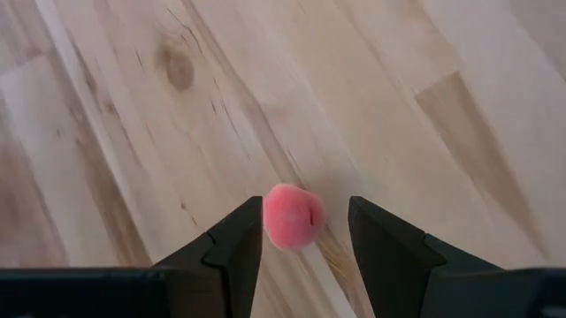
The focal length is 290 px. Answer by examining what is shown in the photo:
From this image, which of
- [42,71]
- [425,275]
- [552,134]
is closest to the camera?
[425,275]

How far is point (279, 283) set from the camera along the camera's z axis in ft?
0.527

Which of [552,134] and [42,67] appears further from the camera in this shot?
[42,67]

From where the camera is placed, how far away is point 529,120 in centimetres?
16.7

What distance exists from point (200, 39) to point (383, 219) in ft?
0.540

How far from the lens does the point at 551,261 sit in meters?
0.155

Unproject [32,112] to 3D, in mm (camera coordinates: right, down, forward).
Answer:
(-166, -32, 186)

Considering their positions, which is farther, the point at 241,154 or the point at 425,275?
the point at 241,154

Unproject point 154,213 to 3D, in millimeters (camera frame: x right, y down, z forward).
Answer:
(-78, 31, 171)

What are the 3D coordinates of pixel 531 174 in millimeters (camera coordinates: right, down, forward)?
(141, 7, 162)

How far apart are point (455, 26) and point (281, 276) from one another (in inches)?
7.30

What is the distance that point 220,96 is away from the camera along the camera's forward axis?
18.0 centimetres

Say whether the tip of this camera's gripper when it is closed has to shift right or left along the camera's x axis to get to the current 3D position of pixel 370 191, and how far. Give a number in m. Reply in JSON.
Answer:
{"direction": "right", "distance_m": 0.040}

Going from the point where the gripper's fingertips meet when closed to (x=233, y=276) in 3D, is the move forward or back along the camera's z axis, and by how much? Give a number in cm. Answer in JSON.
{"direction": "back", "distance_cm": 4.6}

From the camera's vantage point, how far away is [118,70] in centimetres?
18.7

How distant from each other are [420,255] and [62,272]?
6.4cm

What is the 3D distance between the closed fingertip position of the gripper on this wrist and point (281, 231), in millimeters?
37

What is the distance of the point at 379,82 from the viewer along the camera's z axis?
0.575 ft

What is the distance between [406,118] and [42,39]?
9.70 inches

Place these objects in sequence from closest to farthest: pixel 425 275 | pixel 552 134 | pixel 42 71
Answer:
pixel 425 275
pixel 552 134
pixel 42 71

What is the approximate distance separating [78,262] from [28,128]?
0.308 feet

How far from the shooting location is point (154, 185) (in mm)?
173

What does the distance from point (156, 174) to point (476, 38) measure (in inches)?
8.45

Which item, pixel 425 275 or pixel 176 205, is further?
pixel 176 205

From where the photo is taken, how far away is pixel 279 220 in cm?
14.2

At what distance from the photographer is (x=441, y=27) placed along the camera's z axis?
0.585 ft

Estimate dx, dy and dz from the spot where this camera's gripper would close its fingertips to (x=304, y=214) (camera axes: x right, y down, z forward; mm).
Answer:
(0, 7, 33)
